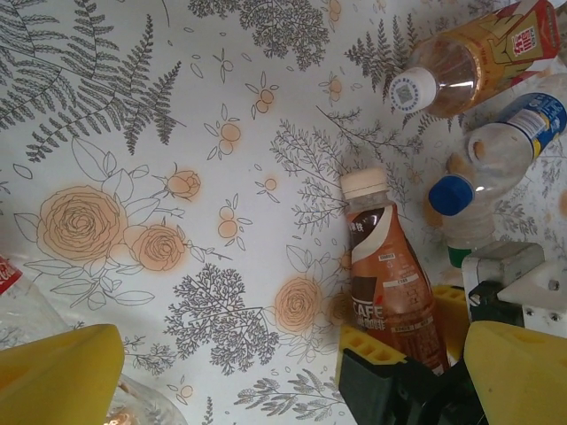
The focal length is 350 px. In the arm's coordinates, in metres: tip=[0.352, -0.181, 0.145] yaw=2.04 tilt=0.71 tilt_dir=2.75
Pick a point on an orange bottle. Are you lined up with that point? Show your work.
Orange bottle: at (392, 296)
Going straight down, the gripper lands at: (171, 271)
Gap right in the image ≈ 0.134 m
Gap up in the image ≈ -0.024 m
Image right, in the arm's axes = (cos(yaw), sin(yaw)) = (cos(2.04), sin(2.04)) = (-0.452, 0.892)
Image up, in the arm's axes = (-sin(yaw), cos(yaw)) = (-0.892, -0.452)
Move = gap right × image right + gap up × image up = 0.134 × (-0.452, 0.892) + (-0.024) × (-0.892, -0.452) = (-0.039, 0.130) m
New position = tip + move = (0.352, -0.181) + (-0.039, 0.130) = (0.313, -0.051) m
Length of the move = √((-0.039)² + 0.130²) = 0.136 m
Lined up (within 0.02 m)? 0.136 ≥ 0.02, so no
